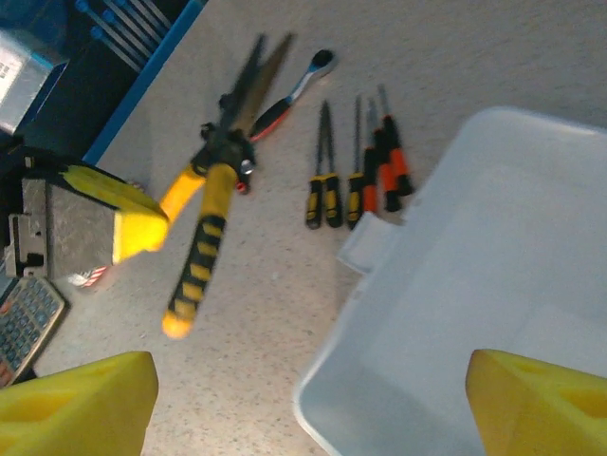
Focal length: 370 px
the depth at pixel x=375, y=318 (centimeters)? about 29.1 cm
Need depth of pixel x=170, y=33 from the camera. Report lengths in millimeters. about 717 mm
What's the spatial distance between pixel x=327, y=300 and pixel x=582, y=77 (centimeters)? about 30.1 cm
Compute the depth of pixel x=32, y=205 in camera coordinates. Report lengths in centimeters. about 19.4 cm
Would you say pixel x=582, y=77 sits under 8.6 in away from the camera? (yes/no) no
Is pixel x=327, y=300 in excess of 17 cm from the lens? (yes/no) yes
